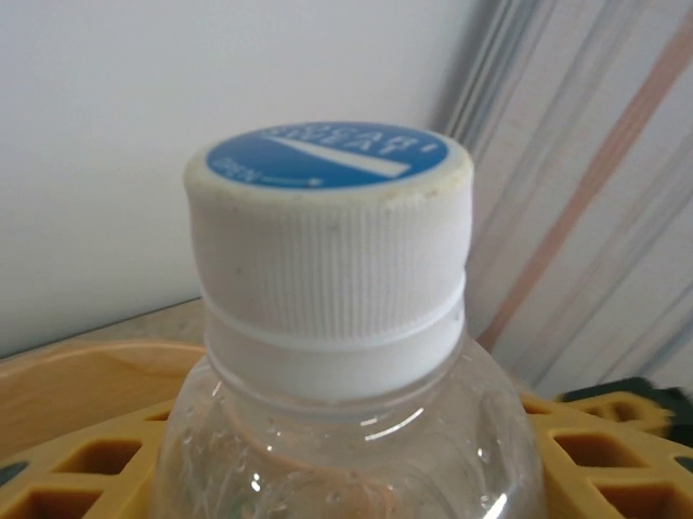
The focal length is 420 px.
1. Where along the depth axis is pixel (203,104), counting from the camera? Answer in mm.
533 millimetres
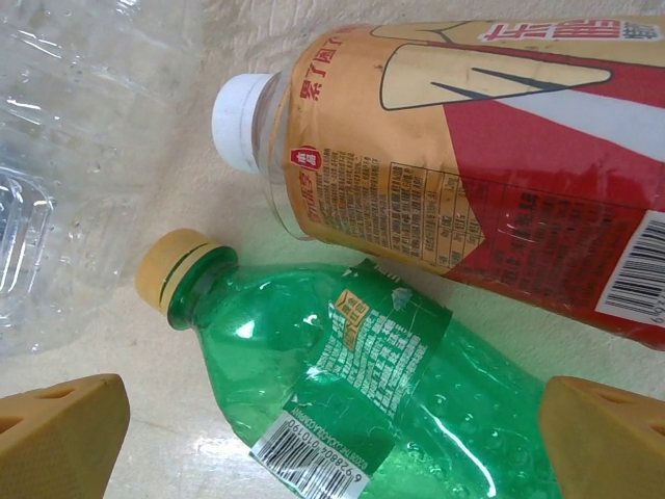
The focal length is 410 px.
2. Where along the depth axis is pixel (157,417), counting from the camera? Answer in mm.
171 millimetres
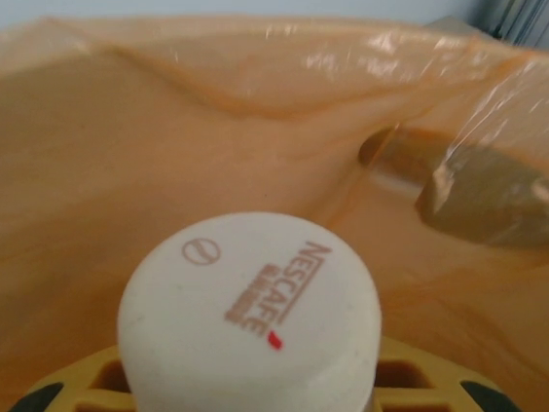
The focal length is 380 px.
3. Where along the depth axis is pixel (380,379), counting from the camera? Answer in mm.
67 millimetres
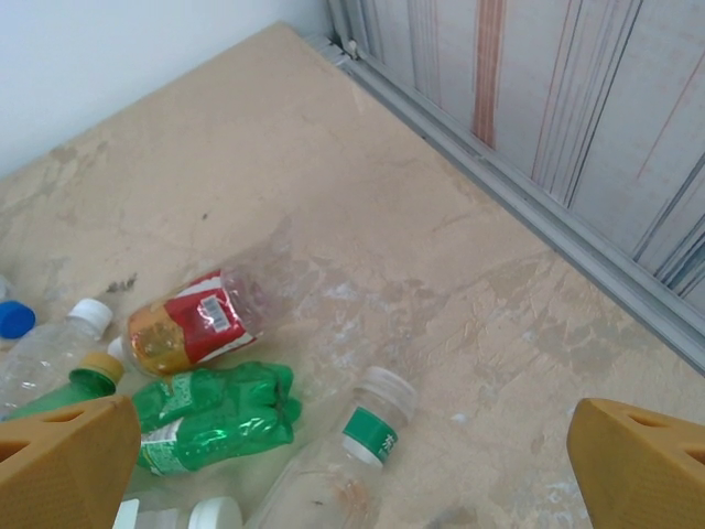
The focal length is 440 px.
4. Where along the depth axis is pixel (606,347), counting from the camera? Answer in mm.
291 millimetres
